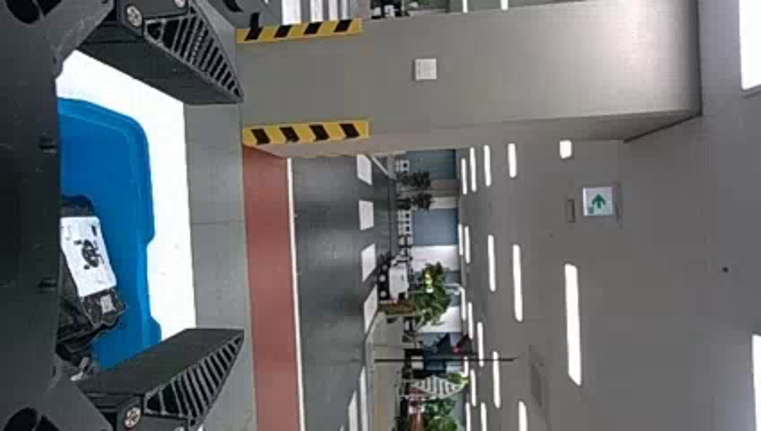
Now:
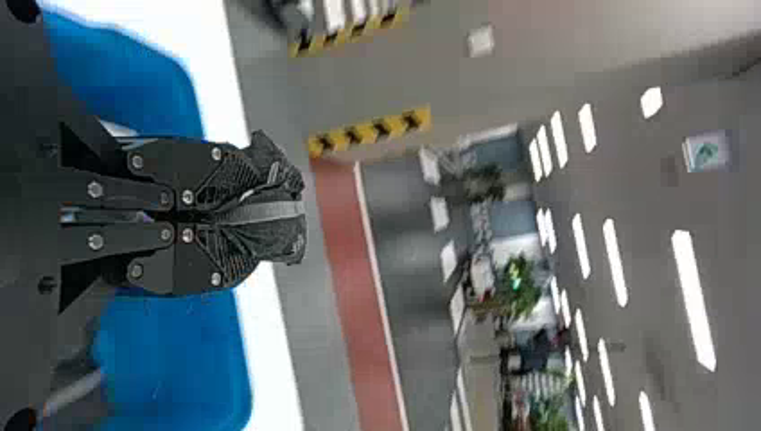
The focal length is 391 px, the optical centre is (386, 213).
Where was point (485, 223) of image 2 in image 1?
[408, 230]
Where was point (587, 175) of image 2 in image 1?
[506, 200]
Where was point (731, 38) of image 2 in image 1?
[625, 114]
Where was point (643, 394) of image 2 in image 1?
[522, 402]
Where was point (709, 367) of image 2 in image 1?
[577, 382]
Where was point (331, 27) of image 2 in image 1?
[284, 22]
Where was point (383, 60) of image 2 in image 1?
[332, 66]
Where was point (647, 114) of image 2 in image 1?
[563, 154]
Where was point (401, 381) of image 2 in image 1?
[304, 377]
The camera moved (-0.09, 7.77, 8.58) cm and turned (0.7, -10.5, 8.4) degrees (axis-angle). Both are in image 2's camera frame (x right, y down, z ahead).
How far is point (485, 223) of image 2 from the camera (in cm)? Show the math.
In image 1: (408, 230)
Lens distortion: small
Without the rotation = (408, 230) rotated by (-0.7, 10.5, -8.4) degrees = (484, 226)
Disparity in y = 226 - 223 = 3 px, too small to triangulate
Estimated depth ~ 1387.5 cm
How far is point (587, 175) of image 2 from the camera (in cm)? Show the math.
In image 1: (506, 200)
Lens distortion: small
Without the rotation = (506, 200) rotated by (-0.7, 10.5, -8.4) degrees = (586, 180)
Disparity in y = 180 - 175 = 5 px, too small to triangulate
Estimated depth ~ 664.8 cm
